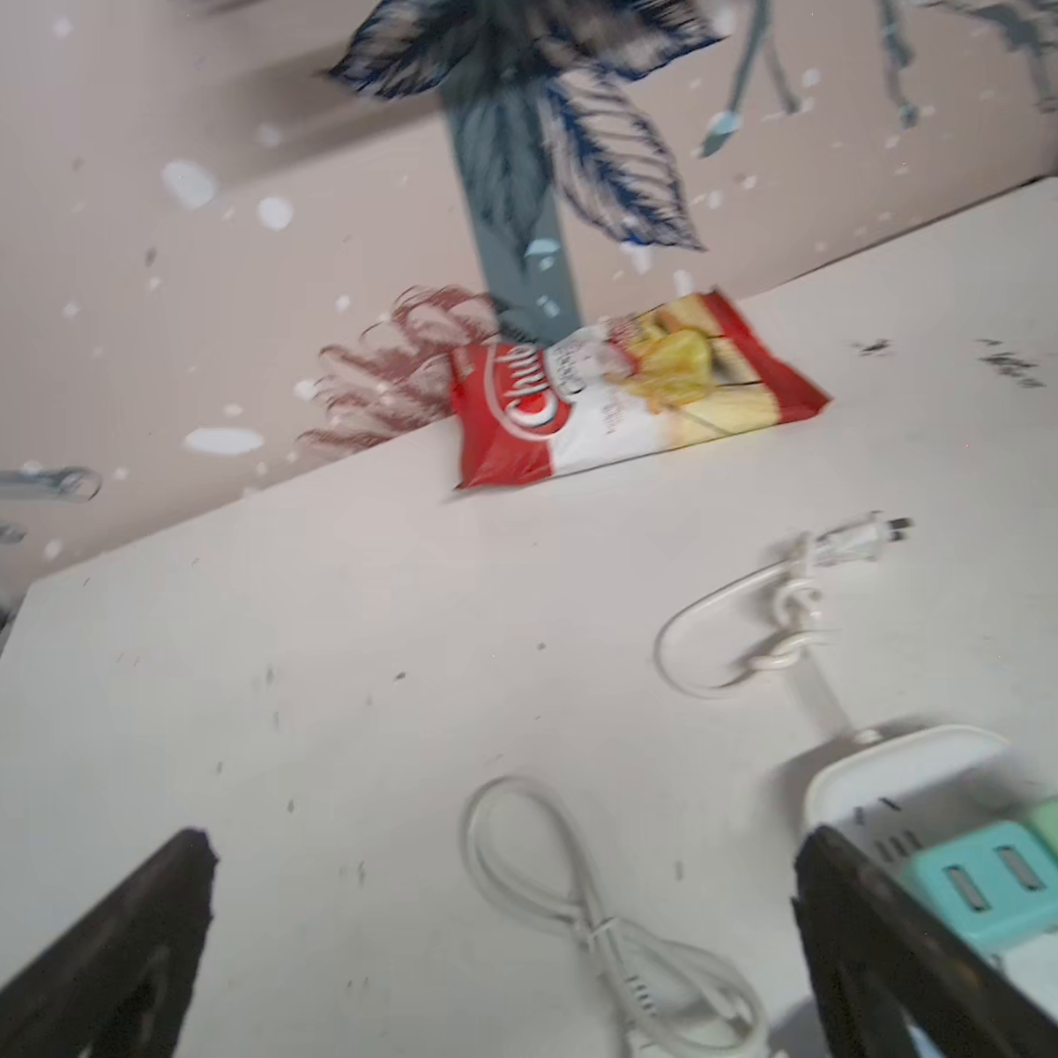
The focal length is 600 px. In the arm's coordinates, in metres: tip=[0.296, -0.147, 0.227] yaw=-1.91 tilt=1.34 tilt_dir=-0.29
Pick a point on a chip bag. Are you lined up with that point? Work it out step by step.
Chip bag: at (629, 392)
Spot straight below the gripper: below the picture
Offset right in the picture: about 0.074 m
Offset up in the picture: about 0.368 m
Picture right, in the arm's axes = (cos(yaw), sin(yaw)) = (cos(-1.91), sin(-1.91)) = (-0.333, -0.943)
Picture up, in the arm's axes = (-sin(yaw), cos(yaw)) = (0.943, -0.333)
Move = offset right * picture right + offset up * picture up = 0.074 * (-0.333, -0.943) + 0.368 * (0.943, -0.333) = (0.322, -0.192) m
Target = tip + move = (0.296, -0.147) + (0.322, -0.192) = (0.618, -0.339) m
Length of the move = sqrt(0.322^2 + (-0.192)^2) = 0.375 m
Lined up (within 0.02 m)? 0.375 >= 0.02, so no
